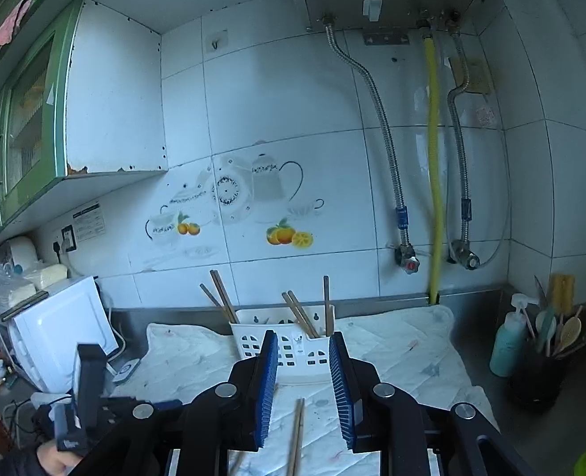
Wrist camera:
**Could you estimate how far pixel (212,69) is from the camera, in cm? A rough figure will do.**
around 54 cm

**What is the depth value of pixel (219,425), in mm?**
around 59 mm

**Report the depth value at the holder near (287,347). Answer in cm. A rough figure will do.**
around 47 cm

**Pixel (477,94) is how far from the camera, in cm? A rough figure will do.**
around 44 cm

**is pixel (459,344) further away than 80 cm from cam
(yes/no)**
no

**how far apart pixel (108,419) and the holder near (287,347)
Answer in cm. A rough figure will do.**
around 34 cm

